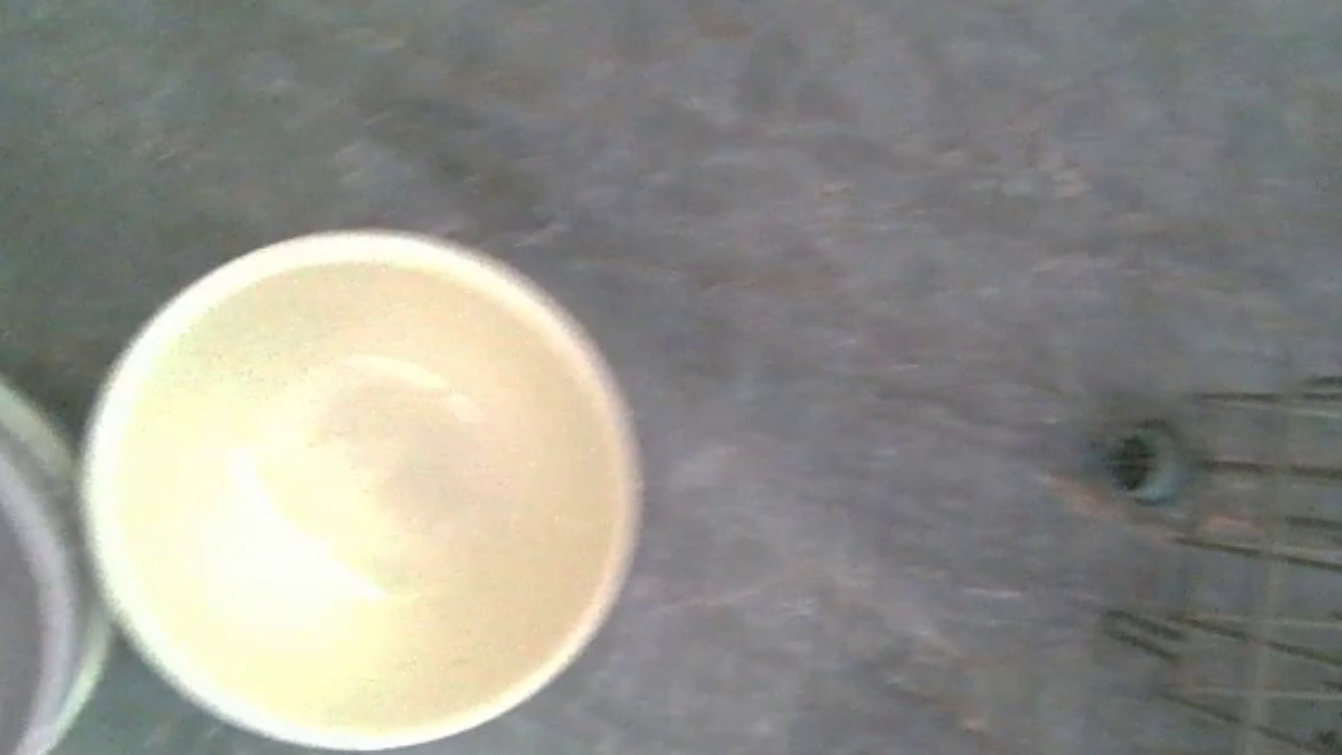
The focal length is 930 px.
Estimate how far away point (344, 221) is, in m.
0.271
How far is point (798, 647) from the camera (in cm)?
33.8
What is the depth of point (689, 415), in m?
0.316
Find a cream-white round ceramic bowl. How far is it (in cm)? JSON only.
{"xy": [363, 486], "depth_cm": 25.6}
